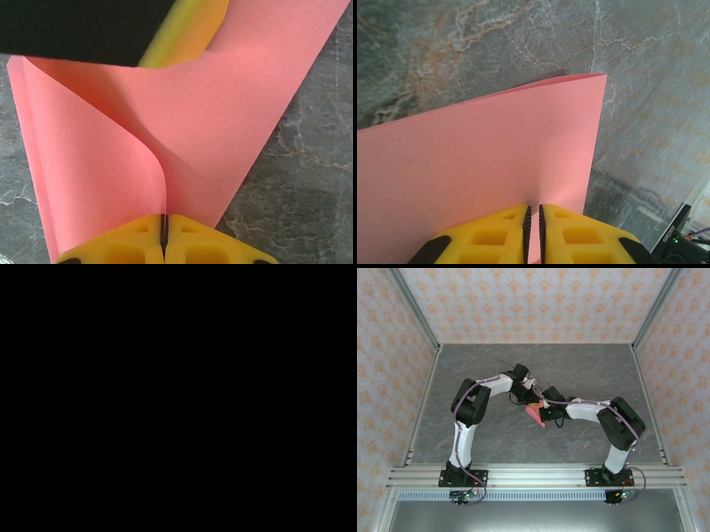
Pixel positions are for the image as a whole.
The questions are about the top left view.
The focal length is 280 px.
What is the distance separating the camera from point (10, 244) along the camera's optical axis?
0.113 metres

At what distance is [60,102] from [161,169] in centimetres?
4.5

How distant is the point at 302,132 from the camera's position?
8.5 centimetres

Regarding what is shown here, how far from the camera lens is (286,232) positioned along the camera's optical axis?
0.087 metres

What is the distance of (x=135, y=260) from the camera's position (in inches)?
2.85

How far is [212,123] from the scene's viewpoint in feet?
0.291

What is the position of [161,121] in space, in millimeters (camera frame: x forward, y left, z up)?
(93, 5, 3)

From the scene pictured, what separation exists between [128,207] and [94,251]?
0.031 meters

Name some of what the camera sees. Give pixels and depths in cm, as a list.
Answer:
- thin pink sheet [221, 119]: 8.8 cm

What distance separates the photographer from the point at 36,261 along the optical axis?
0.362ft

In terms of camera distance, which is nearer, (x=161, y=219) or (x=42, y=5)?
(x=42, y=5)

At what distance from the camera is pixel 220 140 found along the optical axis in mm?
89

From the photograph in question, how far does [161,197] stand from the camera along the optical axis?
9.5 centimetres

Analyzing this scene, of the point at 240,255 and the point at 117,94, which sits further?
the point at 117,94

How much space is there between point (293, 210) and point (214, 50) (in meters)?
0.055

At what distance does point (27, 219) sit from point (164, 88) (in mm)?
77

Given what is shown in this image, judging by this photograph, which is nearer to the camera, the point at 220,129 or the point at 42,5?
the point at 42,5

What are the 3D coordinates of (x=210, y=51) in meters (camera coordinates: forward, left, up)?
(0.087, -0.011, 0.025)
